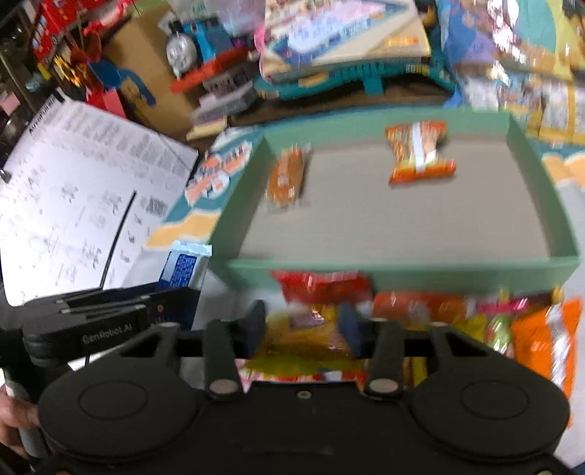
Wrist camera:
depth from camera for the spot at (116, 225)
approx. 494 mm
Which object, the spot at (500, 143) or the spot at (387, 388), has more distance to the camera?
the spot at (500, 143)
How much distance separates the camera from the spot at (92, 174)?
approx. 487 mm
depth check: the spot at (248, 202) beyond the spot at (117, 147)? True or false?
false
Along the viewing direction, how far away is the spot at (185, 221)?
approx. 428 mm
